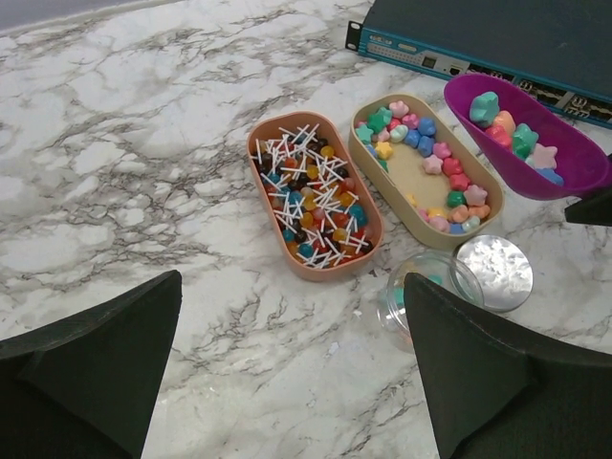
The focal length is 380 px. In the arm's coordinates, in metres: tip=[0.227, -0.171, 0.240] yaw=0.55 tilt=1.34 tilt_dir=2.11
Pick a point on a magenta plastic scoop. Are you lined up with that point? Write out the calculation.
Magenta plastic scoop: at (583, 164)
Going straight down, the gripper lands at: (290, 362)
Error right in the image: about 0.206 m
Error up in the image: about 0.112 m
Image right, in the arm's axes = (cos(yaw), sin(yaw)) = (cos(0.55), sin(0.55)) = (0.853, 0.523)
Image up, in the arm's axes = (-sin(yaw), cos(yaw)) = (-0.523, 0.853)
Move = error right * image right + error up * image up = 0.206 * (0.853, 0.523) + 0.112 * (-0.523, 0.853) = (0.117, 0.203) m
Target = tip + move = (0.227, -0.171) + (0.117, 0.203) = (0.344, 0.032) m
Length of the move = sqrt(0.117^2 + 0.203^2) = 0.234 m
Lined up (within 0.02 m)? 0.234 >= 0.02, so no
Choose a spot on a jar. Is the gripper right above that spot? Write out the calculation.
Jar: at (438, 267)
Going straight down, the gripper lands at: (290, 362)
Error right in the image: about 0.155 m
Error up in the image: about 0.095 m
Image right, in the arm's axes = (cos(yaw), sin(yaw)) = (cos(0.55), sin(0.55)) = (0.853, 0.523)
Image up, in the arm's axes = (-sin(yaw), cos(yaw)) = (-0.523, 0.853)
Move = error right * image right + error up * image up = 0.155 * (0.853, 0.523) + 0.095 * (-0.523, 0.853) = (0.083, 0.162) m
Target = tip + move = (0.227, -0.171) + (0.083, 0.162) = (0.310, -0.009) m
Length of the move = sqrt(0.083^2 + 0.162^2) = 0.182 m
Lined up (within 0.02 m)? 0.182 >= 0.02, so no
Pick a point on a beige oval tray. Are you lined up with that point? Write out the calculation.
Beige oval tray: at (406, 177)
Going straight down, the gripper lands at: (290, 362)
Error right in the image: about 0.132 m
Error up in the image: about 0.205 m
Image right, in the arm's axes = (cos(yaw), sin(yaw)) = (cos(0.55), sin(0.55)) = (0.853, 0.523)
Image up, in the arm's axes = (-sin(yaw), cos(yaw)) = (-0.523, 0.853)
Move = error right * image right + error up * image up = 0.132 * (0.853, 0.523) + 0.205 * (-0.523, 0.853) = (0.005, 0.244) m
Target = tip + move = (0.227, -0.171) + (0.005, 0.244) = (0.232, 0.073) m
Length of the move = sqrt(0.005^2 + 0.244^2) = 0.244 m
Lined up (within 0.02 m)? 0.244 >= 0.02, so no
